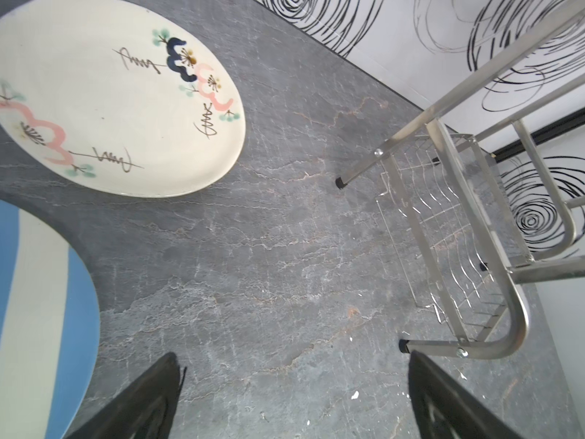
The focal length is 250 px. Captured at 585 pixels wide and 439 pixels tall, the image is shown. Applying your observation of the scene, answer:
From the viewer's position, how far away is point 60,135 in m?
0.20

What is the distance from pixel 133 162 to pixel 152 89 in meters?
0.08

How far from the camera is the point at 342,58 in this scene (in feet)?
1.55

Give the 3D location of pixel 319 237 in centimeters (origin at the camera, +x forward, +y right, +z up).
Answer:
(31.3, 3.5, -2.2)

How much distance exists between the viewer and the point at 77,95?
0.717 feet

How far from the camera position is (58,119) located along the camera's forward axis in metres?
0.20

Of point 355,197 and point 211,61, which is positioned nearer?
point 211,61

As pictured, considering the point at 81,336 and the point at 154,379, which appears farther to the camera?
the point at 81,336

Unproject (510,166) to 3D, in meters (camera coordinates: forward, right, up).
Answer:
(0.762, 0.685, 0.156)

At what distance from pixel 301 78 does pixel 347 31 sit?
0.18 m

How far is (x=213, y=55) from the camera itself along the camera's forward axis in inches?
11.34

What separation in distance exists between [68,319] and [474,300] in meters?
0.57

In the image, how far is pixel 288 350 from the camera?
0.817 ft

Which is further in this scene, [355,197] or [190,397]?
[355,197]

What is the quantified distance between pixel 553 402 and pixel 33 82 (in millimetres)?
913

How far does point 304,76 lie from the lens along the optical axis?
39.9cm

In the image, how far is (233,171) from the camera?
0.923 ft

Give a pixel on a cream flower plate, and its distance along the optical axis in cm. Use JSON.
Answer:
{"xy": [110, 95], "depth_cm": 23.3}
